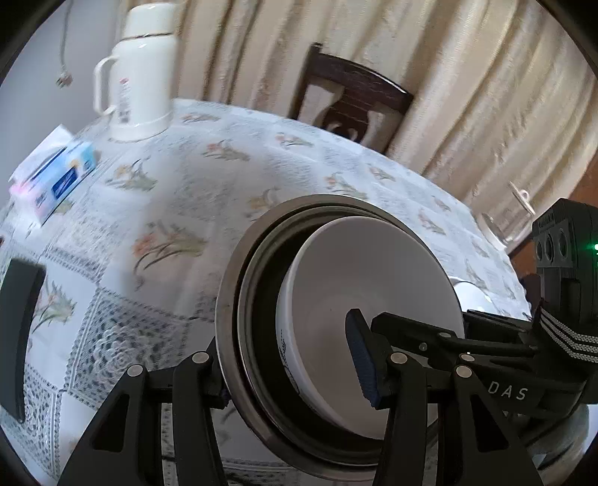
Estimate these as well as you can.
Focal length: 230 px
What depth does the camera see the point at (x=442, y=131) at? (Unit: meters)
0.566 metres
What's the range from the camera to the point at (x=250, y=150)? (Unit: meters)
0.351 metres
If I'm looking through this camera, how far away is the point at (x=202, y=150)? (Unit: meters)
0.312 metres
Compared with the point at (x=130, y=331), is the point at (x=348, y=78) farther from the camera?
Yes
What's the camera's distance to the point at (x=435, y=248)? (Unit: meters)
0.364 metres
